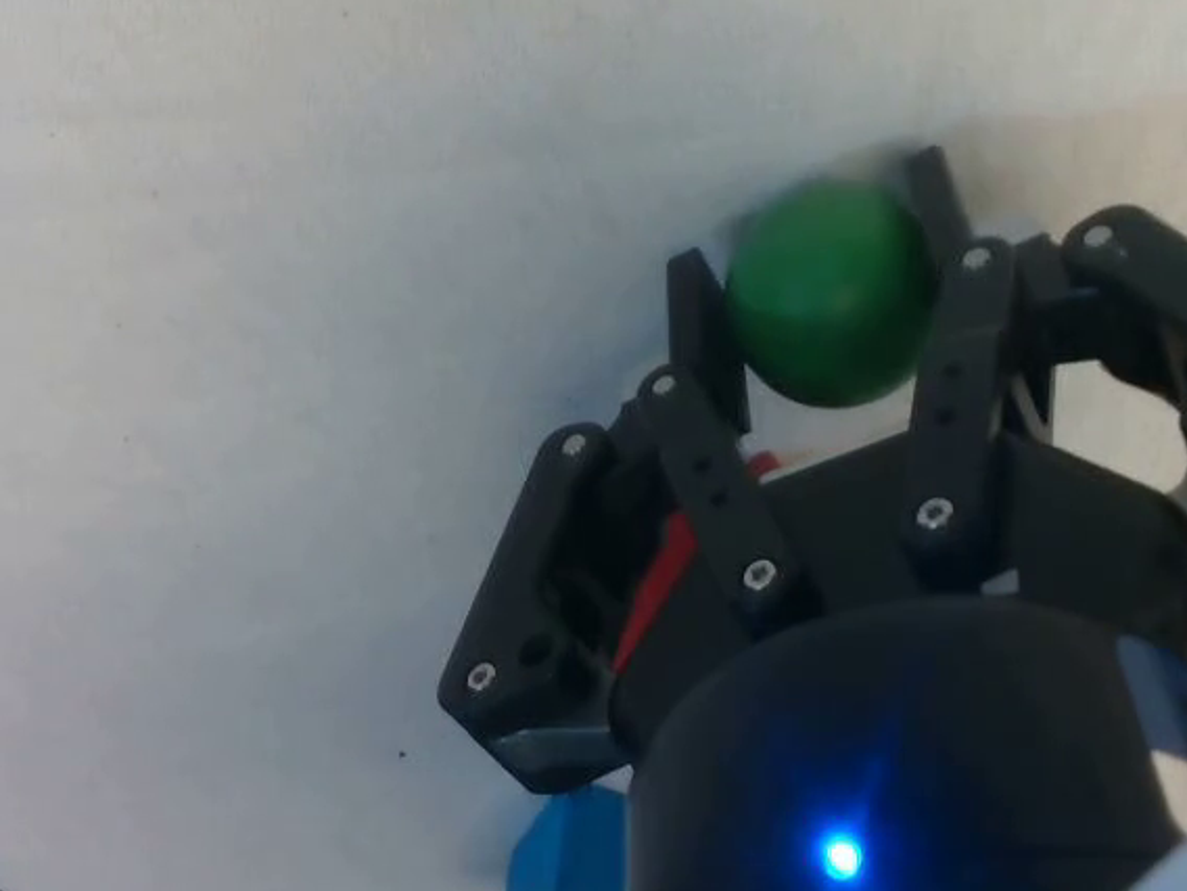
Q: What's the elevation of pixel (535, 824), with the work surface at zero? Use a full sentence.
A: Relative to the work surface, the height of pixel (535, 824) is 0 centimetres.
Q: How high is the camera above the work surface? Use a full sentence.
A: The camera is 23 centimetres above the work surface.
